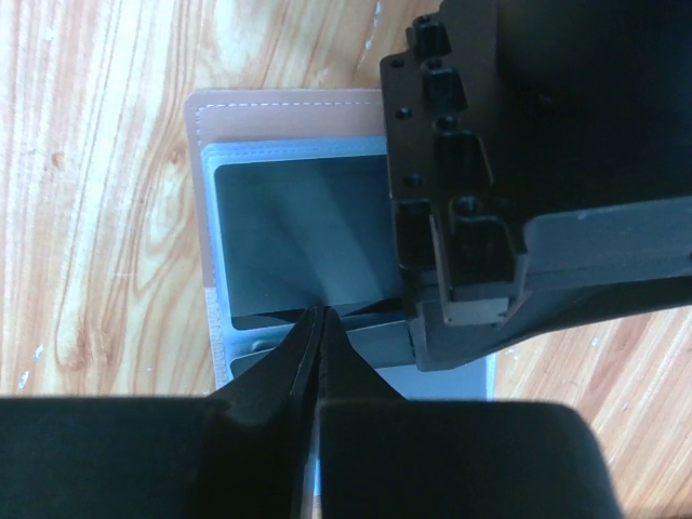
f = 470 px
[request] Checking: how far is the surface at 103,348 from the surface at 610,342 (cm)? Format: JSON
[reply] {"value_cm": 19.7}
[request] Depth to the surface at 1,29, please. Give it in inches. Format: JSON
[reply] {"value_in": 4.4}
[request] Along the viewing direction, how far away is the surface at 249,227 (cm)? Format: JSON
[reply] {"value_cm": 13.6}
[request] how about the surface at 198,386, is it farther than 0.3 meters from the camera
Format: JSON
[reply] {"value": false}
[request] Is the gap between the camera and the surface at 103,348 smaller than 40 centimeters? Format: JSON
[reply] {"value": true}
